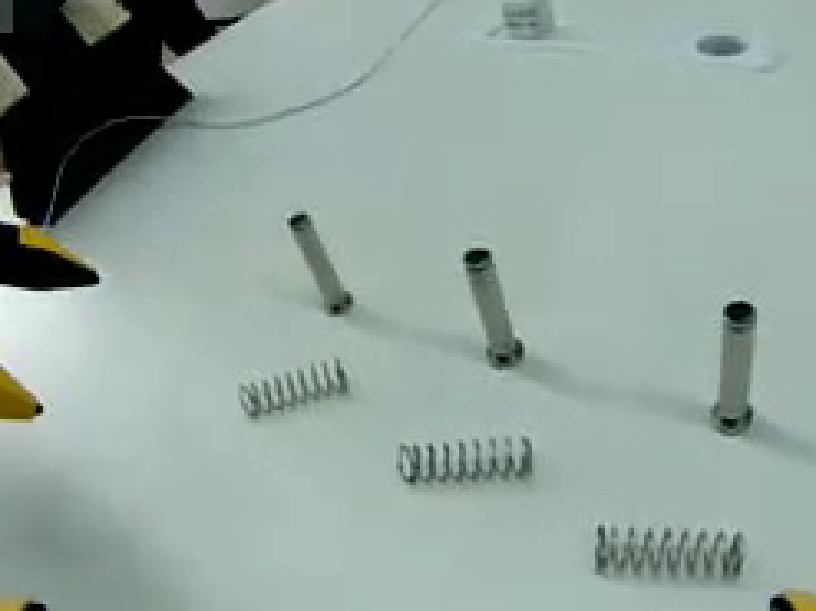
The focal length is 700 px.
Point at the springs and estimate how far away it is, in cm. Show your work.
Position in the image: (464, 460)
Opposite edges: (398, 460), (533, 460)
Size in pixels = 533 - 398 = 135 px
Real size ≈ 5.4 cm
Depth = focal length * real size / size in pixels = 700 * 5.4 / 135 = 28.0 cm
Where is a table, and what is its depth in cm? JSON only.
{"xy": [332, 160], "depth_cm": 49.8}
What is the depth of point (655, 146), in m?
0.39
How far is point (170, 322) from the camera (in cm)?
40.3
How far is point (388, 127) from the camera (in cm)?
51.1
